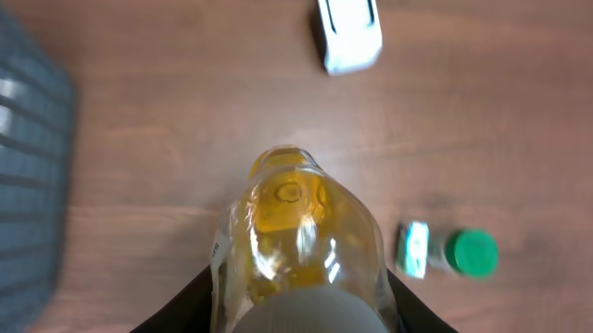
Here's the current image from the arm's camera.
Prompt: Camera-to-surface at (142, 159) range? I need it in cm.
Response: 45

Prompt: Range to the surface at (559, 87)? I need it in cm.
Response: 60

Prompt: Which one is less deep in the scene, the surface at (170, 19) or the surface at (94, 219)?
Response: surface at (94, 219)

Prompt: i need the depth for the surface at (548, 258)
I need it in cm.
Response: 53

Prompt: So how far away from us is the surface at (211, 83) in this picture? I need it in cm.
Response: 49

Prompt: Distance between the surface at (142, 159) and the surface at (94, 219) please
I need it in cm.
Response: 11

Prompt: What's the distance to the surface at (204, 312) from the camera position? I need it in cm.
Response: 7

